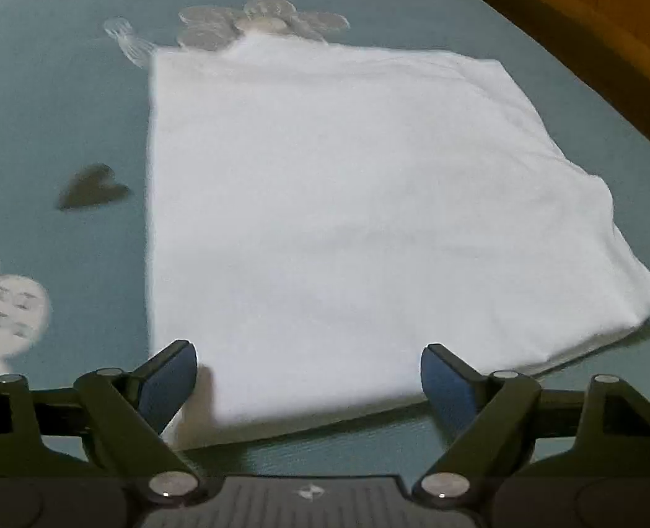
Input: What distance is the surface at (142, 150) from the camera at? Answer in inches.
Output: Roughly 10.2 in.
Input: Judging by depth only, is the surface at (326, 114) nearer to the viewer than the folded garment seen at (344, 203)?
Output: No.
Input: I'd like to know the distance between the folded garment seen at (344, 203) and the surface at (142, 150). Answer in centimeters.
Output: It comes to 13.5 cm.
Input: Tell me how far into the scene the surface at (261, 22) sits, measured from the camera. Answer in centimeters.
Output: About 39.4 cm.
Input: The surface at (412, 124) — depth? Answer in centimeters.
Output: 24.7 cm from the camera.
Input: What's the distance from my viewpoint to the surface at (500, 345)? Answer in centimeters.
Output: Roughly 17.1 cm from the viewpoint.
